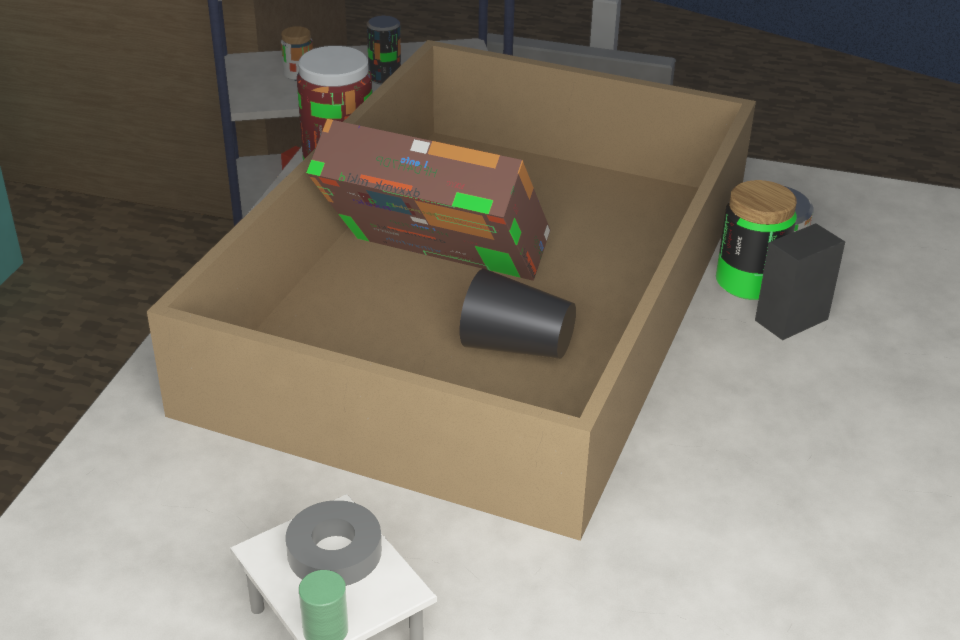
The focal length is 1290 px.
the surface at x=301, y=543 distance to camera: 37 in
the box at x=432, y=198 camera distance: 48 in
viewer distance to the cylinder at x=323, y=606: 34 in
